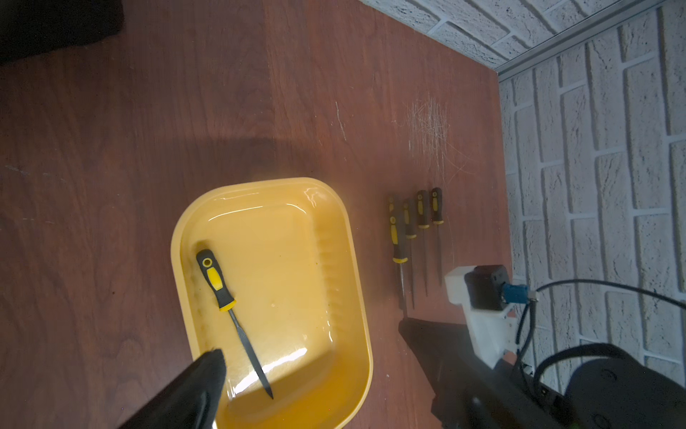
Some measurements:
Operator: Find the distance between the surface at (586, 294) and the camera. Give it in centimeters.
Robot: Estimated at 53.5 centimeters.
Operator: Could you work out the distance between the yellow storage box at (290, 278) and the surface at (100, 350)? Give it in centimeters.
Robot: Straight line: 17.6 centimeters.
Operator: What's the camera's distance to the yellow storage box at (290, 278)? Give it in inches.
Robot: Maybe 11.6 inches.
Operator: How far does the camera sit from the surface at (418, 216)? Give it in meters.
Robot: Maybe 0.421 meters.
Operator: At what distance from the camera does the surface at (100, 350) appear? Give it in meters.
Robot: Looks like 0.208 meters.
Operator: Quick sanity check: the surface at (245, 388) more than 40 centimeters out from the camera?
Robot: nope
